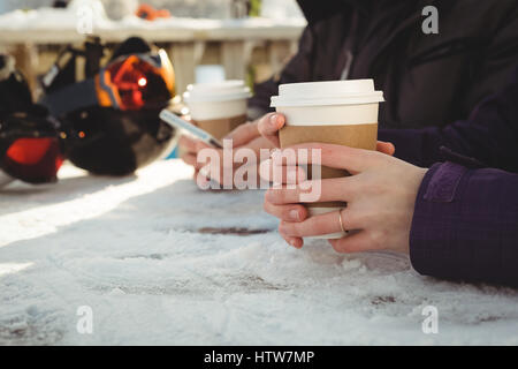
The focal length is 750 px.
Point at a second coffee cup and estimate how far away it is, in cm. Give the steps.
Pixel: (329, 122)
Opposite edges: (327, 238), (330, 81)
Apparent span = √((330 - 327)² + (238 - 81)²) = 157 px
True span ≈ 13.1 cm
Depth = focal length · true span / apparent span = 750 · 13.1 / 157 = 62.6 cm
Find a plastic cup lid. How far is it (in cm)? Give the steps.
Pixel: (327, 93)
Opposite edges: (272, 97), (381, 91)
Apparent span = √((381 - 272)² + (97 - 91)²) = 109 px
True span ≈ 9.0 cm
Depth = focal length · true span / apparent span = 750 · 9.0 / 109 = 61.9 cm
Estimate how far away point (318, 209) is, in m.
0.66
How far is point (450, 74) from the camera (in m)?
0.91
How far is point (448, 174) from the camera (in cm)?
62.5
